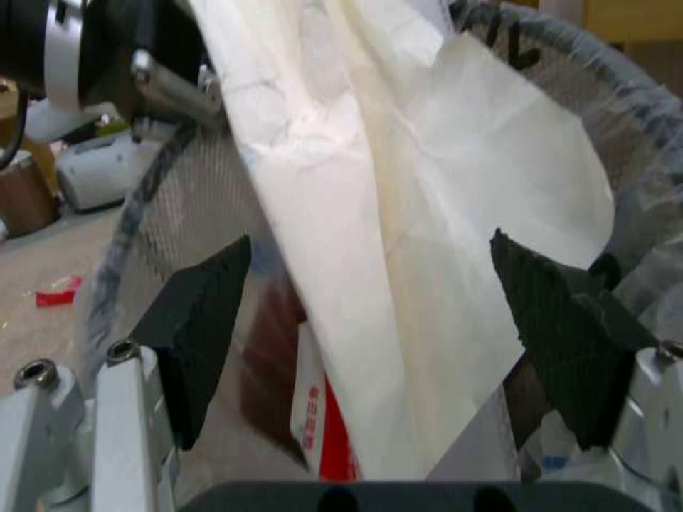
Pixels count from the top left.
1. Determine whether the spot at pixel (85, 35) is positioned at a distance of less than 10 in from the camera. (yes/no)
yes
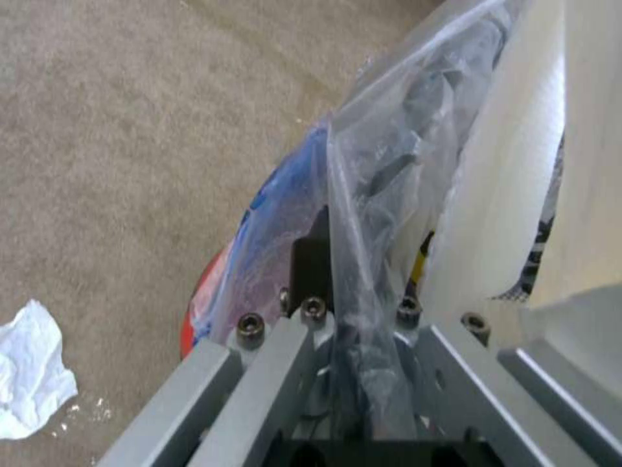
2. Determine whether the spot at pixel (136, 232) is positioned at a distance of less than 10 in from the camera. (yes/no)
no
